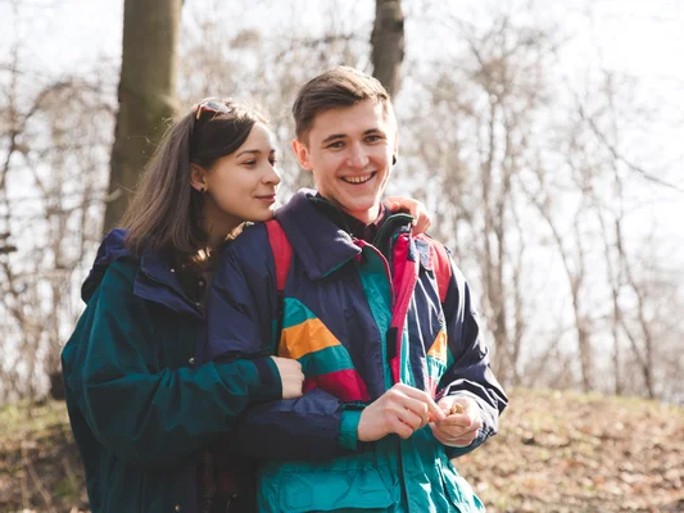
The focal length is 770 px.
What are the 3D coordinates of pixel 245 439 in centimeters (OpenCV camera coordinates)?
(-29, 55, 230)

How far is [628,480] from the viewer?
7.66 meters

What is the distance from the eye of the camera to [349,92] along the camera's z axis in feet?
8.47

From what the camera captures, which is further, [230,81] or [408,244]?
[230,81]

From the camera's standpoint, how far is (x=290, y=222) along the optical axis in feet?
8.45

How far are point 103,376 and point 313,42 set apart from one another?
6.40 metres

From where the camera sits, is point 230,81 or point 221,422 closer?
point 221,422

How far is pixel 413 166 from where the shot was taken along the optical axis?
1987cm

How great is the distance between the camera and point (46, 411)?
8.78 metres

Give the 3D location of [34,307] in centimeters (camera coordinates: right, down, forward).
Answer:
(-286, 47, 713)

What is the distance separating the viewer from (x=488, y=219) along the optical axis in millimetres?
20624

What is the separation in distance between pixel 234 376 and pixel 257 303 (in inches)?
9.7

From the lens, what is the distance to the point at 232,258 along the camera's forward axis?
2454 mm

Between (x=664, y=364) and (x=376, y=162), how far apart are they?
3087 cm

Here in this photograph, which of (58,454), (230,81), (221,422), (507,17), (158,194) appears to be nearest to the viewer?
(221,422)

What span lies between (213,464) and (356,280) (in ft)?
2.48

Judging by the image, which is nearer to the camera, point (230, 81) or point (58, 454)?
point (58, 454)

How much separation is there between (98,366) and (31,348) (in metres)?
5.03

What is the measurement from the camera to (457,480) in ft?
7.98

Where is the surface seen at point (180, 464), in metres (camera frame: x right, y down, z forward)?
(-0.51, 0.66, 2.45)

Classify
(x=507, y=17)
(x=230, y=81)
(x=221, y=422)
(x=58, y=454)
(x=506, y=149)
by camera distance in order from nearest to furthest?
(x=221, y=422), (x=58, y=454), (x=230, y=81), (x=507, y=17), (x=506, y=149)

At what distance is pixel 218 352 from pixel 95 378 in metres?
0.39

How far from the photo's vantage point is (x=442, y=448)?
2.44m
